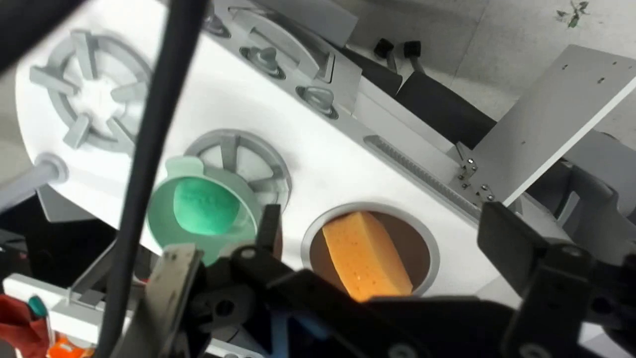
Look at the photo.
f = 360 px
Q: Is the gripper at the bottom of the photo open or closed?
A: Open
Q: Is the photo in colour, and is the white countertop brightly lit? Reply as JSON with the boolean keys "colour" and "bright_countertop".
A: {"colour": true, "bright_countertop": true}
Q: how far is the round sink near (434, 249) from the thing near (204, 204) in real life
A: 25.9 cm
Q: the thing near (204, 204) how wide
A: 6.2 cm
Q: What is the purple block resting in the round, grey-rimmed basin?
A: The block is orange, not purple.
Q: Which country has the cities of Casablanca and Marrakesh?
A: Casablanca and Marrakesh are both in Morocco.
